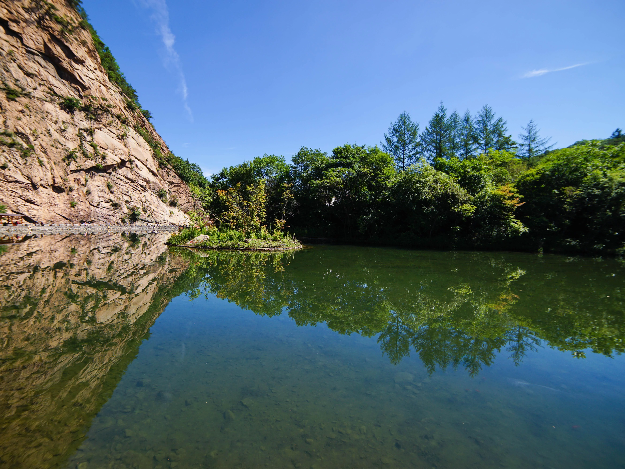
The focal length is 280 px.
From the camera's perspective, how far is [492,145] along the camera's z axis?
106 ft

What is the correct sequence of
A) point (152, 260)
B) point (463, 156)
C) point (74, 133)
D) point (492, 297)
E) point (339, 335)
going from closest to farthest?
point (339, 335) → point (492, 297) → point (152, 260) → point (74, 133) → point (463, 156)

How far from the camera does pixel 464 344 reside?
429 centimetres

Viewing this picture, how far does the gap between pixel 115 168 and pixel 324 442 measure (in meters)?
37.5

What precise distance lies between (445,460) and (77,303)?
671cm

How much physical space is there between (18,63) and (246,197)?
2373 centimetres

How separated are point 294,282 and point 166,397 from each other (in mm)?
5572

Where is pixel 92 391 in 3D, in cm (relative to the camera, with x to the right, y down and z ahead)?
(-229, 163, 286)

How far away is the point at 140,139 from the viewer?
118 feet

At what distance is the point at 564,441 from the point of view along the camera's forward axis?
2436mm

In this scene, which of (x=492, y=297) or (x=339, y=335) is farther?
(x=492, y=297)

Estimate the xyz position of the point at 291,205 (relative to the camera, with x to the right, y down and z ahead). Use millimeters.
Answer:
(-2197, -2917, 28175)

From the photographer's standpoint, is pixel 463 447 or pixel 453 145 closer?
pixel 463 447

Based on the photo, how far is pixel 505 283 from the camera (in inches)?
335

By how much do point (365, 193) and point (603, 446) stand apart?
23.1 meters

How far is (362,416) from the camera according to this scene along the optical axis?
2.66 meters

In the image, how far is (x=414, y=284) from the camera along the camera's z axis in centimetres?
817

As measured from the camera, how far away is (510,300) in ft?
22.0

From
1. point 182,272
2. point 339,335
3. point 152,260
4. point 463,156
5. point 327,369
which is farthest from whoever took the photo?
point 463,156

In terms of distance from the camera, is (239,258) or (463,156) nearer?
(239,258)

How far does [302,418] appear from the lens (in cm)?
260

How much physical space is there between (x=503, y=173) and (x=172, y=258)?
2252cm

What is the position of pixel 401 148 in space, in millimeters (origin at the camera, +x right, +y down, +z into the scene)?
(10578, -10279, 33859)
